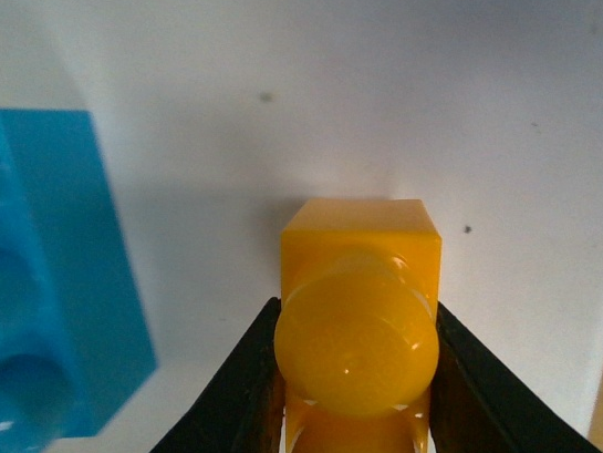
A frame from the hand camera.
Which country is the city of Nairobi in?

Kenya

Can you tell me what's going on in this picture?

A close-up shows a yellow-orange toy brick between two black gripper fingers over a pale surface, with a blue brick off to one side.

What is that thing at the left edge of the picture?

It looks like a blue toy building brick with round studs.

From this vantage point, how far off is the yellow block @ (357, 292)?

7.1 centimeters

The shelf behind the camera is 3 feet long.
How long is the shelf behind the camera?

3 feet

